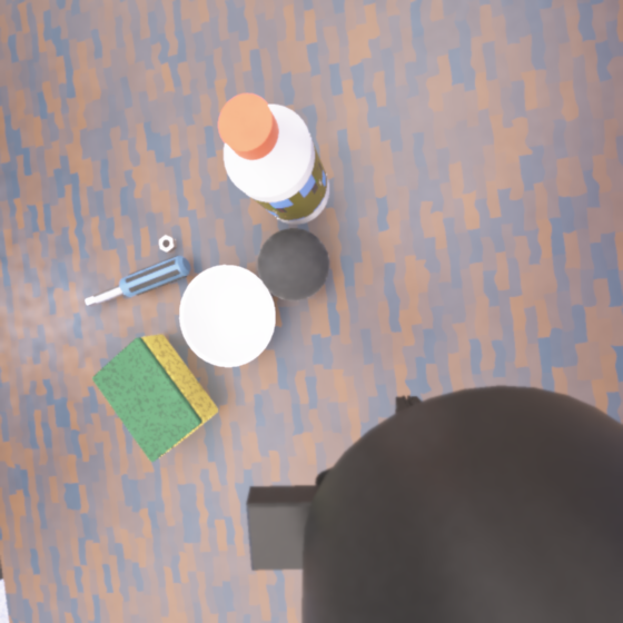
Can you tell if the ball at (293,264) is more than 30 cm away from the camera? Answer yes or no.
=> no
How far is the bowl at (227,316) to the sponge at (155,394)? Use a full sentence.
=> A straight line from the bowl at (227,316) to the sponge at (155,394) would be 8.8 cm long.
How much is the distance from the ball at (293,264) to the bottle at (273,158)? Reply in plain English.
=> Straight-line distance, the ball at (293,264) to the bottle at (273,158): 7.3 cm.
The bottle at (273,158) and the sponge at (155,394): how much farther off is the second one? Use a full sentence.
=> Measured from the camera, the sponge at (155,394) sits behind the bottle at (273,158) by 9.3 cm.
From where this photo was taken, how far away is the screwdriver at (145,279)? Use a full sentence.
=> From where the picture was taken, the screwdriver at (145,279) is about 31.8 cm away.
